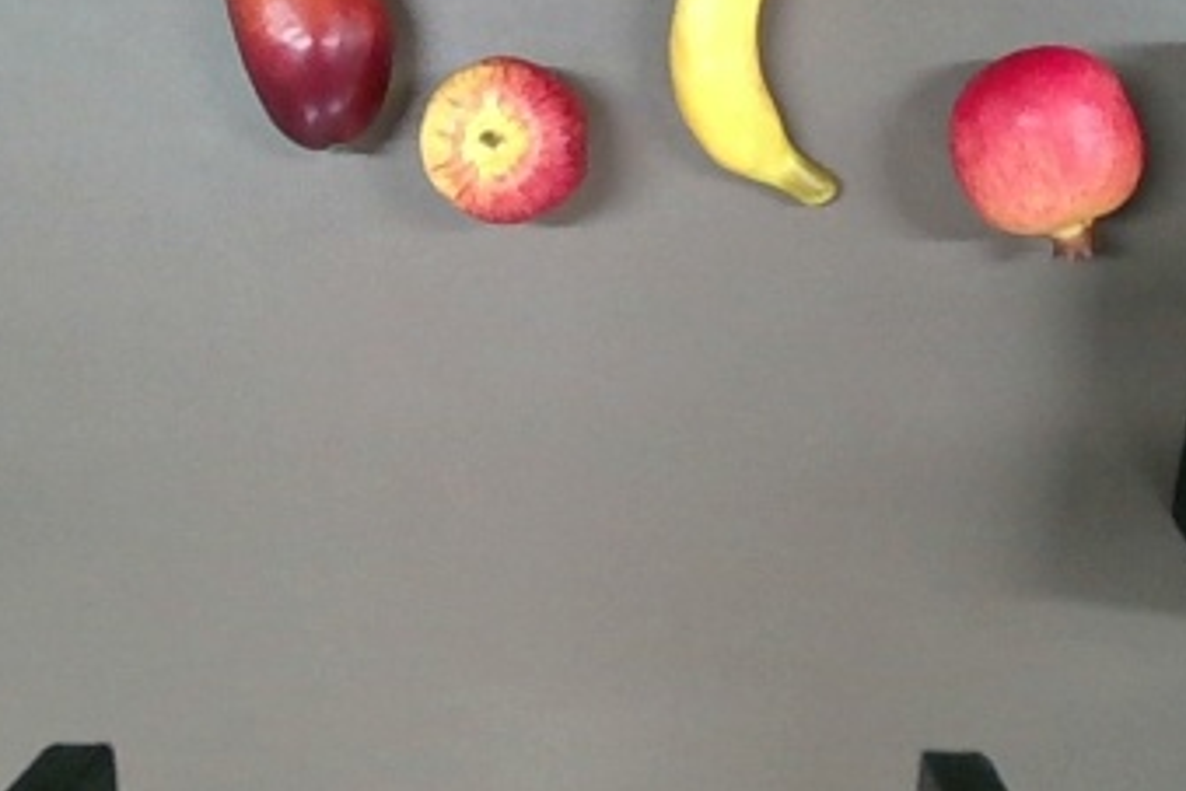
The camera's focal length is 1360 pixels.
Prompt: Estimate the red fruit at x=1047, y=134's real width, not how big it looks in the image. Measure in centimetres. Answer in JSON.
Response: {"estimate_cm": 7.7}

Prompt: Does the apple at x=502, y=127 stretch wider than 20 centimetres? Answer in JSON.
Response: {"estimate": false}

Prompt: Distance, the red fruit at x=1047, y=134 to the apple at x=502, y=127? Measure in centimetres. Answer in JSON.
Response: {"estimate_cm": 21.8}

